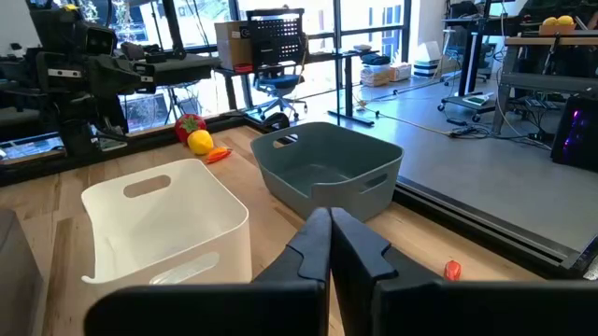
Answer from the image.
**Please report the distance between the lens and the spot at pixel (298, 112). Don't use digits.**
four hundred four centimetres

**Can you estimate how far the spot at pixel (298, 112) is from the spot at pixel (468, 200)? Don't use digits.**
two hundred fifty-four centimetres

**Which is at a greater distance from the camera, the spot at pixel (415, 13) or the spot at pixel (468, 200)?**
the spot at pixel (415, 13)

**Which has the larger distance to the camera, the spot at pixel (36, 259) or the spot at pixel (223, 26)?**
the spot at pixel (223, 26)

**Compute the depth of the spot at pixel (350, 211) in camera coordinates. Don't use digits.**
thirty-three centimetres

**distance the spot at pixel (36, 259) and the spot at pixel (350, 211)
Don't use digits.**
thirty-nine centimetres

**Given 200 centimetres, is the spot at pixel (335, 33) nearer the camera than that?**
no

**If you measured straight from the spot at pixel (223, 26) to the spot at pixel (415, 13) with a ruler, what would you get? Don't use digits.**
three hundred forty-eight centimetres

